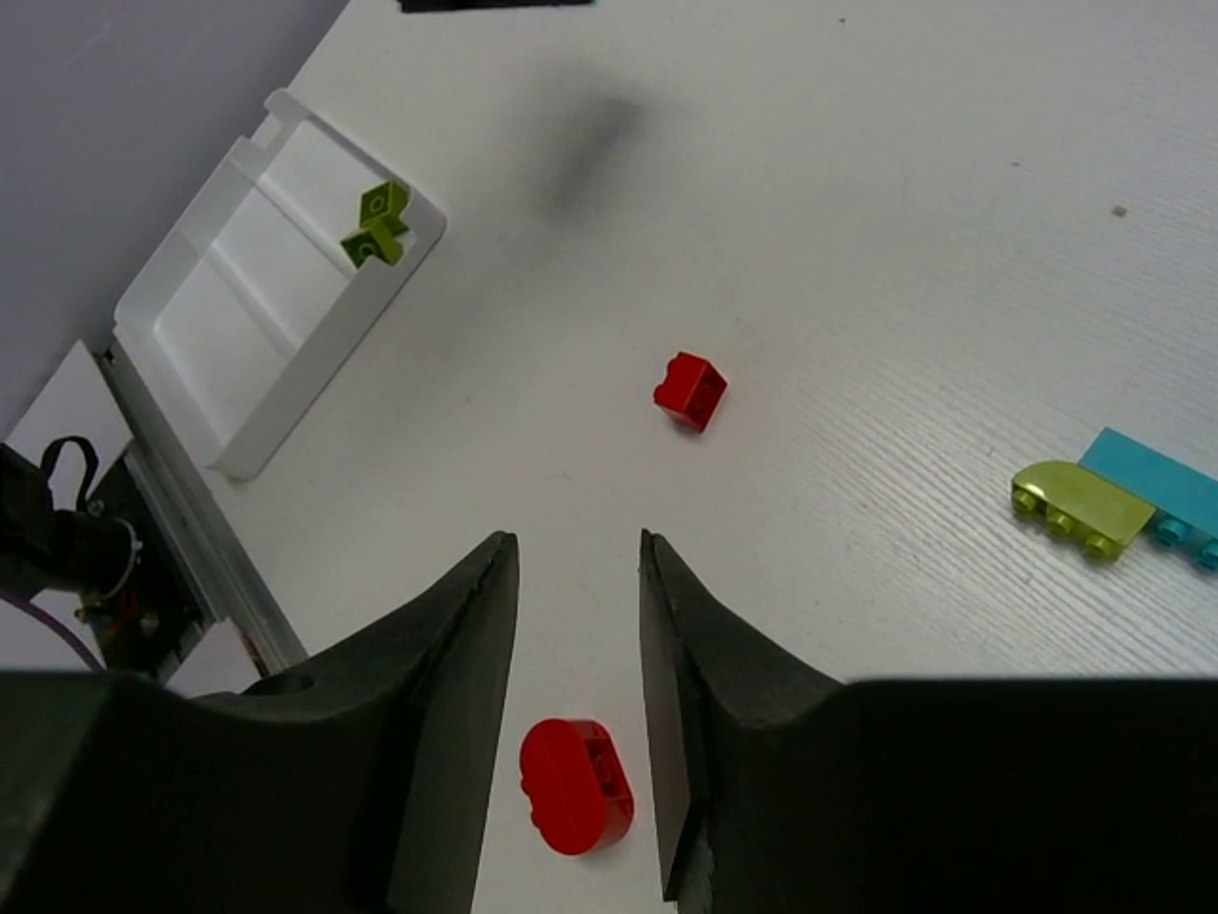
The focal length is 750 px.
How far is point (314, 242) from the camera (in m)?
0.631
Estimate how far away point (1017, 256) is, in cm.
36.2
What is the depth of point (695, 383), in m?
0.390
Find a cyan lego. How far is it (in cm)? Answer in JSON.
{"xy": [1161, 499], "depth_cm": 28.1}
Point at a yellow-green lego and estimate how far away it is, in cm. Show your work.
Pixel: (1080, 511)
Edges: (1059, 537), (1095, 474)
Size in the image = √((1095 - 1059)² + (537 - 474)²) = 73 px
True size ≈ 2.8 cm
Depth = focal length · true size / size in the image = 750 · 2.8 / 73 = 28.8 cm
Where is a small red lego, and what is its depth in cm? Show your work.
Pixel: (691, 389)
Edges: (676, 417), (707, 358)
Size in the image = √((707 - 676)² + (417 - 358)²) = 67 px
True size ≈ 3.5 cm
Depth = focal length · true size / size in the image = 750 · 3.5 / 67 = 39.2 cm
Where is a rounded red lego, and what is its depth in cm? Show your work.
Pixel: (577, 785)
Edges: (550, 718), (597, 849)
Size in the image = √((597 - 550)² + (849 - 718)²) = 139 px
True size ≈ 6.3 cm
Depth = focal length · true size / size in the image = 750 · 6.3 / 139 = 34.0 cm
